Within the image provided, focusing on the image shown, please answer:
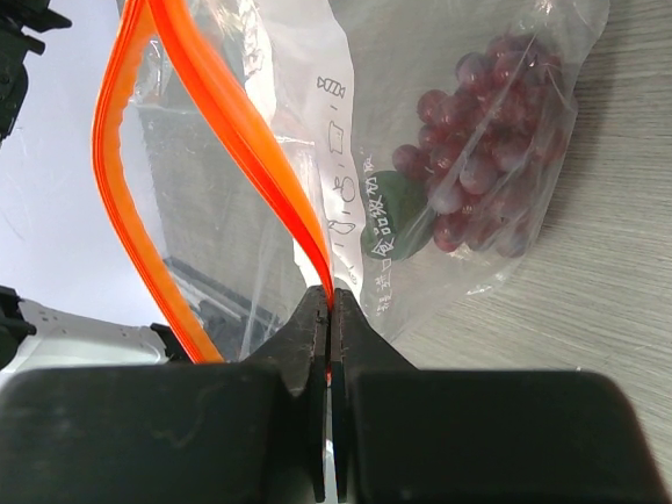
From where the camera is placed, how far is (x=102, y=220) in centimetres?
84.7

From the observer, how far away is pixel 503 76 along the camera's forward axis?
0.271m

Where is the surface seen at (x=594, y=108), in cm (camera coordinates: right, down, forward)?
(14.8, -8.2, 25.4)

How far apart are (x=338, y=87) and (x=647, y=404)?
277 mm

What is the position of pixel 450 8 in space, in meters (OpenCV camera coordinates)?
(0.077, -0.163, 0.298)

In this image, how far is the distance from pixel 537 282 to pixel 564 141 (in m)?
0.098

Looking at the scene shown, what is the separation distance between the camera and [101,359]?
0.536 meters

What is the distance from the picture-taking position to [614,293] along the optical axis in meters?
0.275

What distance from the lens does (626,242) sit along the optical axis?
262 millimetres

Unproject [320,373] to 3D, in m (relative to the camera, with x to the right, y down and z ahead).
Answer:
(-0.003, 0.022, 0.083)

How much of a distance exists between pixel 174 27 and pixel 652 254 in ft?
0.882

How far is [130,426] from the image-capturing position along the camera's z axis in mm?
33

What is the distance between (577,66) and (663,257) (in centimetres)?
11.8

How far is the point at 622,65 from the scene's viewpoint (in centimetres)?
23.8

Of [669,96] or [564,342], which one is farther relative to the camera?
[564,342]

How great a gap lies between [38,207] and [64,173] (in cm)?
7.1

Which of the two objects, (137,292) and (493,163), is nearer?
(493,163)

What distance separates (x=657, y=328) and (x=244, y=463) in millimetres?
302

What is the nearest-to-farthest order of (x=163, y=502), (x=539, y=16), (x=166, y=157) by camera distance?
1. (x=163, y=502)
2. (x=539, y=16)
3. (x=166, y=157)

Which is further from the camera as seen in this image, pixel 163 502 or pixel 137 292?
pixel 137 292

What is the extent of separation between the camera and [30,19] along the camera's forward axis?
0.307 metres

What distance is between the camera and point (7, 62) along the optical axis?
30.1 centimetres

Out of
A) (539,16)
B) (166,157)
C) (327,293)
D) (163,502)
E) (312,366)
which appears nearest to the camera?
(163,502)
